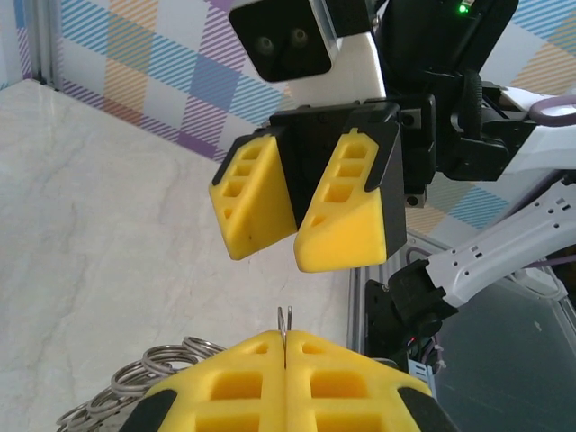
The depth of the surface at (534, 256) is 414 millimetres.
The depth of the surface at (222, 188) is 166 millimetres.
The depth of the surface at (93, 313) is 425 millimetres.
The depth of the surface at (307, 175) is 207 millimetres.
The depth of the surface at (79, 187) is 547 millimetres.
The depth of the surface at (261, 328) is 497 millimetres.
